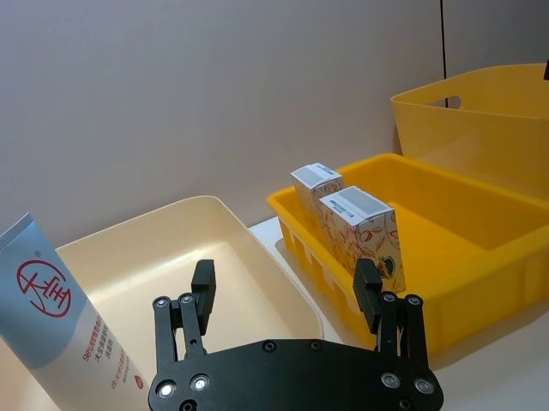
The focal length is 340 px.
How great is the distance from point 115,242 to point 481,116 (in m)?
0.456

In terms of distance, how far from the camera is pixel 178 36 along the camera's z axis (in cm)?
40.6

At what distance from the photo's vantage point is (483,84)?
0.554 metres

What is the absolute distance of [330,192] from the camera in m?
0.331

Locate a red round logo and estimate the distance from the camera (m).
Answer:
[45,288], 0.195 m

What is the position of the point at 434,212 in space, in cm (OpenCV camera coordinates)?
(18.3, 0.6, 38.3)

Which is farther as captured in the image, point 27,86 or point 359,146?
point 359,146

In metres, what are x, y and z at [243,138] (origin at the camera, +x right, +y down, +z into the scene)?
(-0.043, -0.097, 0.475)

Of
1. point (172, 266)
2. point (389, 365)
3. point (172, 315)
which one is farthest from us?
point (172, 266)

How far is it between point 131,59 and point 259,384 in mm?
402

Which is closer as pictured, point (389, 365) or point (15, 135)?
point (389, 365)

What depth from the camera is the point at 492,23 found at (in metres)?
0.564

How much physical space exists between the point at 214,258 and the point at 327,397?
35.4 centimetres

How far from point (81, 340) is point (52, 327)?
0.020m

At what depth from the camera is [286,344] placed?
12.7cm

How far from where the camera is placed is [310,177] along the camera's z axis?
1.136 feet

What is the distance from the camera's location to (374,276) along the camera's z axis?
171 millimetres

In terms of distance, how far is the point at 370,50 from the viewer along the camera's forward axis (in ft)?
1.645
